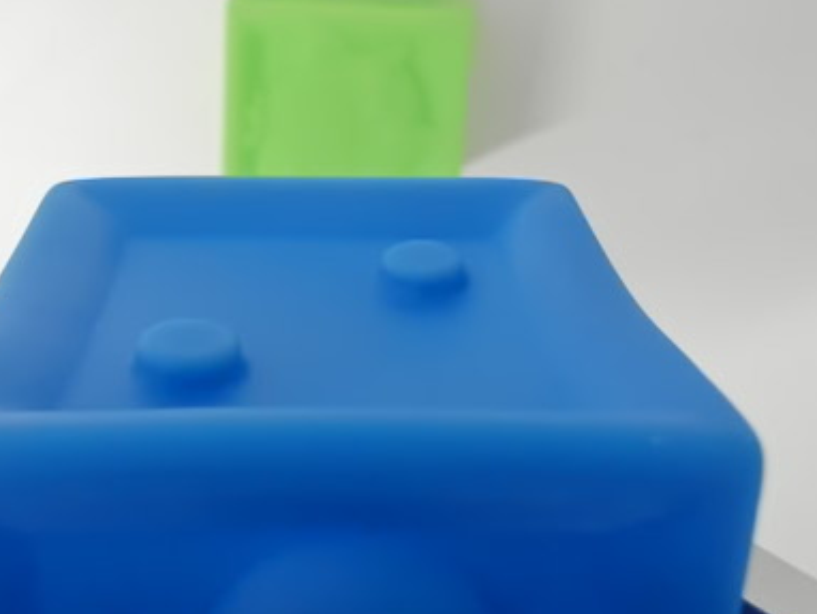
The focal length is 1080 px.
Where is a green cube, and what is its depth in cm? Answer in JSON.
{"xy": [349, 71], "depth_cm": 23.4}
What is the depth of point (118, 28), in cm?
28.5
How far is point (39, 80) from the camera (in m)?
0.289
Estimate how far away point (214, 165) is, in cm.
29.5
